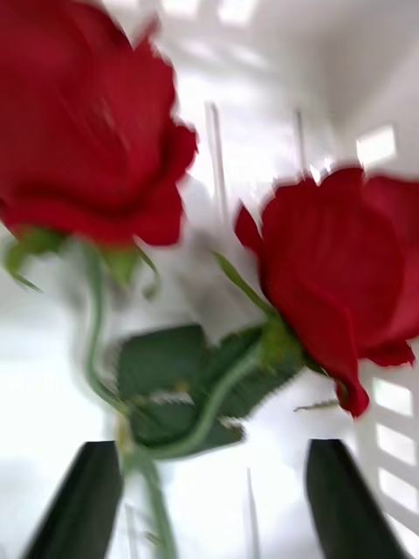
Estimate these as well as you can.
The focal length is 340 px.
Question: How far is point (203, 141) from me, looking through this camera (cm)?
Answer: 16.4 cm

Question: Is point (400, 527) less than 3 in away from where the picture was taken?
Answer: No

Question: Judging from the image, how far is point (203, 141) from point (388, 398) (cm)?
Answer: 16.2 cm

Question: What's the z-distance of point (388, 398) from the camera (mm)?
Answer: 178 mm

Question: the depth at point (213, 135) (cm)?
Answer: 16.6 cm

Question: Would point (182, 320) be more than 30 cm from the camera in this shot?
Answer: No

